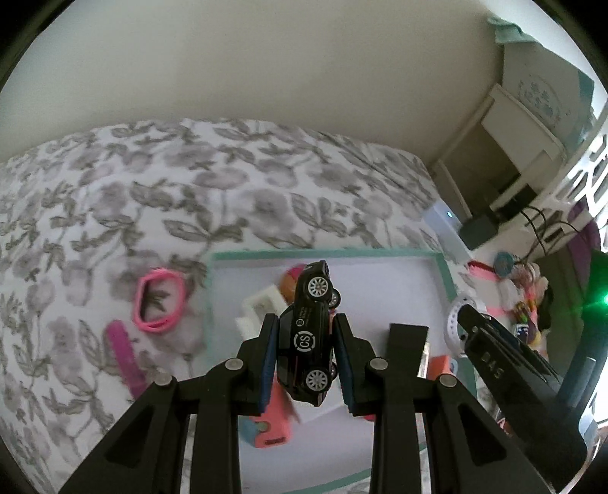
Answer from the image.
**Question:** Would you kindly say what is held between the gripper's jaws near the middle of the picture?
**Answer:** A black toy car

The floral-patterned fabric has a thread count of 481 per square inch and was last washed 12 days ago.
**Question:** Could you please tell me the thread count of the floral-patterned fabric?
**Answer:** 481 per square inch

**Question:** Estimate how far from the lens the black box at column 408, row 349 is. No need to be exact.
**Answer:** ~205 millimeters.

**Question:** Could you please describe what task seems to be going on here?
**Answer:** The gripper seems to be picking up a toy car from a tray or placing it there.

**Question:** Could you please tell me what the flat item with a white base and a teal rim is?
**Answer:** A tray

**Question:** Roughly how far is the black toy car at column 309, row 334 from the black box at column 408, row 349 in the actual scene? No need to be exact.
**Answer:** ~153 millimeters.

